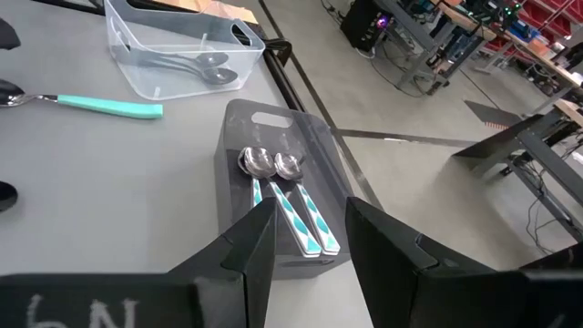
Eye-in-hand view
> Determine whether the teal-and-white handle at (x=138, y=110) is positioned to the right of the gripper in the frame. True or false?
false
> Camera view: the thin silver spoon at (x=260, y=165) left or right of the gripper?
left
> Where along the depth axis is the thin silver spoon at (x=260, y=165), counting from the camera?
37.2 cm
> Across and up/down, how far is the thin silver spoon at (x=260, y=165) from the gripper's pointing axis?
4.9 cm to the left, 7.9 cm down
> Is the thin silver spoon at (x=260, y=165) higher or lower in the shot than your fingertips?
higher
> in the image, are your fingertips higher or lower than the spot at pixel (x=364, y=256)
higher
